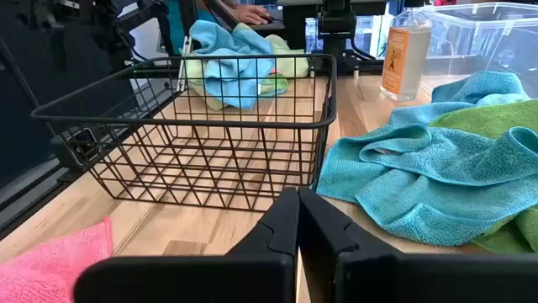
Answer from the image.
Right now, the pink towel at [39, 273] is 0.255 m from the gripper tips.
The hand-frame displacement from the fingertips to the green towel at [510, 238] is 0.198 m to the right, 0.100 m down and 0.101 m forward.
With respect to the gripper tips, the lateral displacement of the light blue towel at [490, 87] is 0.294 m to the right.
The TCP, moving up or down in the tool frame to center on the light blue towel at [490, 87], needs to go 0.006 m up.
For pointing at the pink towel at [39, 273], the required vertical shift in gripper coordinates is down.
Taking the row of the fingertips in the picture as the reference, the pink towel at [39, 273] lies below it.
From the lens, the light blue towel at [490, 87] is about 0.381 m away.
